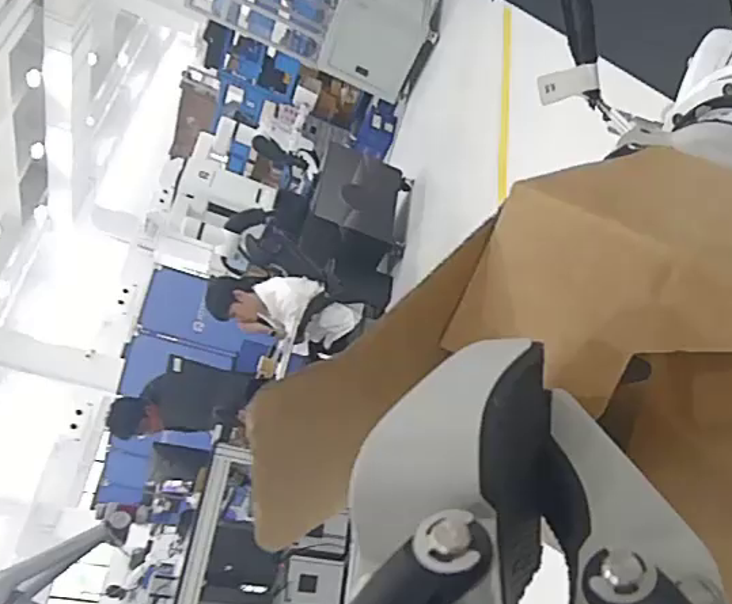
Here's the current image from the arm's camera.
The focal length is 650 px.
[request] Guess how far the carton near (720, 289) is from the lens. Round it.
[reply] approximately 12cm
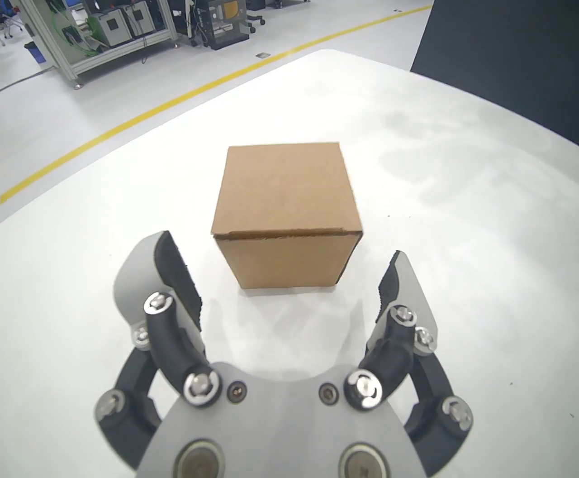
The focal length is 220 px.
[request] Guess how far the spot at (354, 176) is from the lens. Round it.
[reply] approximately 25cm
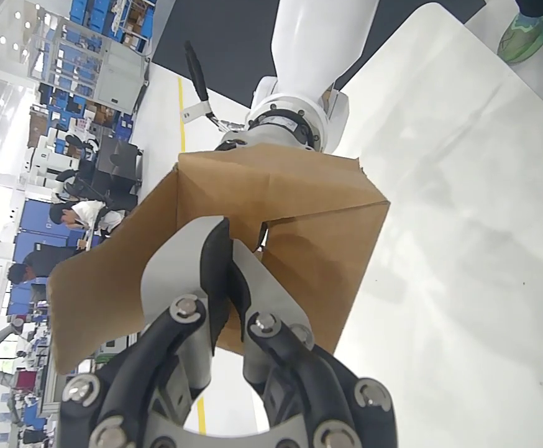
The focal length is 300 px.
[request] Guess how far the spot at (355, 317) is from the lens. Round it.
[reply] approximately 46cm
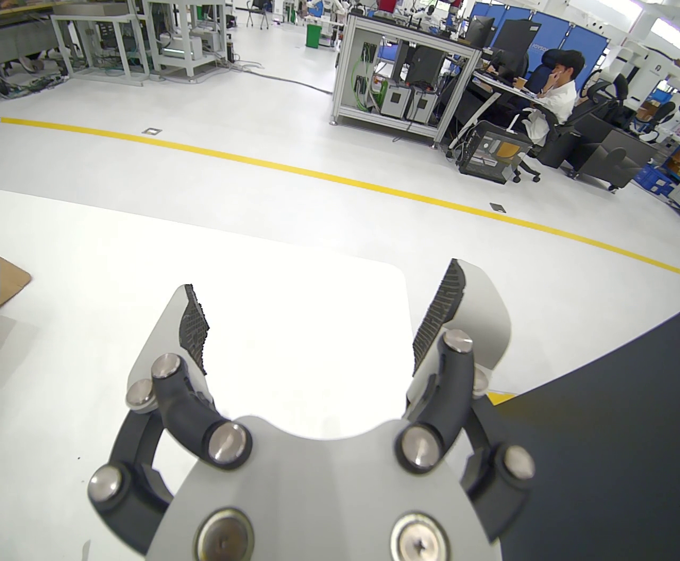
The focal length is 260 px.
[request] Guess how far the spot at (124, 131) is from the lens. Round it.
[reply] approximately 191cm
